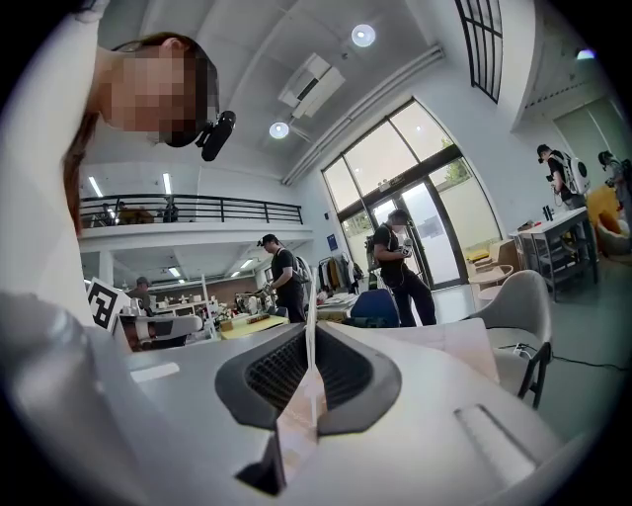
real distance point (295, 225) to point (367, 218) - 7 ft
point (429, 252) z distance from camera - 9 ft
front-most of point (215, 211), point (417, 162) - point (417, 162)
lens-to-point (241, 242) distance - 11 ft
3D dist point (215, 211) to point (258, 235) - 4 ft
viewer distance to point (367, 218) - 12 ft
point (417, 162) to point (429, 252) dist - 7 ft
